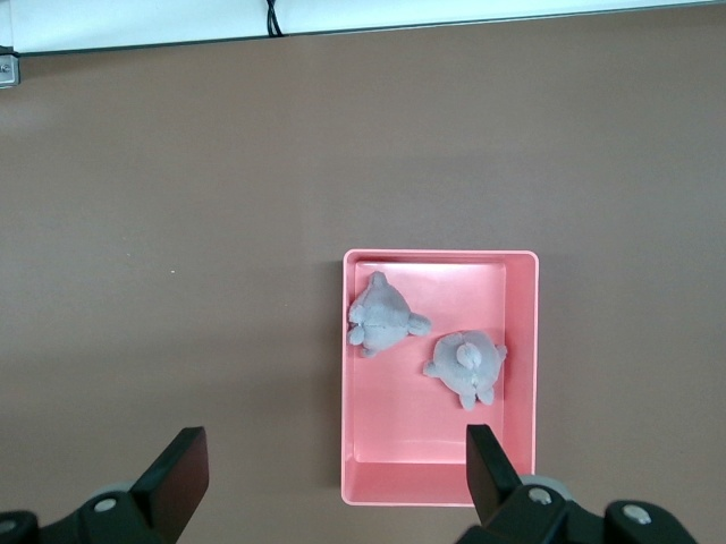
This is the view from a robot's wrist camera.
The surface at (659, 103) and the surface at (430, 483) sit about 63 centimetres from each other.
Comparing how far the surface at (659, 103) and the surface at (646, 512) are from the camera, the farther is the surface at (659, 103).
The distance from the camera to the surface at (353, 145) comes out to 64 centimetres.
